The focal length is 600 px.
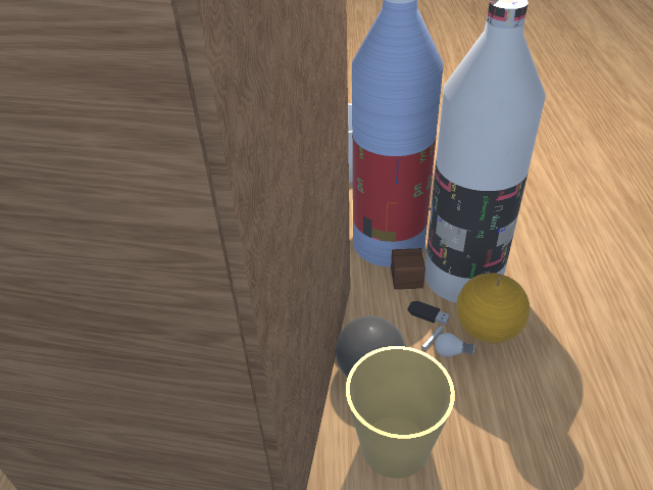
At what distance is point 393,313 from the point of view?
0.650 metres

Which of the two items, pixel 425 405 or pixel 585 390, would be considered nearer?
pixel 425 405

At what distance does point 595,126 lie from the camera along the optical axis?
0.912 meters

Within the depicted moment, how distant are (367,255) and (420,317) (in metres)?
0.105

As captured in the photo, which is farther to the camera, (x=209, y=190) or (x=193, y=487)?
(x=193, y=487)

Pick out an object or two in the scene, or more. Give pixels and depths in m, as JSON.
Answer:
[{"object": "block", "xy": [407, 268], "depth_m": 0.654}, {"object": "USB stick", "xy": [428, 312], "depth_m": 0.640}, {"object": "bottle", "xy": [483, 153], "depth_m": 0.527}, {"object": "bulb", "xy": [452, 345], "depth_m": 0.590}]

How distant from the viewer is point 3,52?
0.211 metres

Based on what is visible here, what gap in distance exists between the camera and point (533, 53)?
1100 mm

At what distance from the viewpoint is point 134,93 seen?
21.2 centimetres

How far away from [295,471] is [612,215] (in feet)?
1.753

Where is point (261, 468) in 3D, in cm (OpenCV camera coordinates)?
(-4.2, 14.5, 38.9)

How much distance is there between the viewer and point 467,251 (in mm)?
606

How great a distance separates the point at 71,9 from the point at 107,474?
1.172ft

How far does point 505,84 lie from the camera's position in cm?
49.3

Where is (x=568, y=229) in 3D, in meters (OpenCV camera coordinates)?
(0.300, -0.020, 0.741)

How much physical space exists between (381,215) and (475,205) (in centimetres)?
12.1

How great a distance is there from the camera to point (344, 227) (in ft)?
1.901

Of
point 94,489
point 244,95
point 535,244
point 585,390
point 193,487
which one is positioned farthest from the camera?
point 535,244
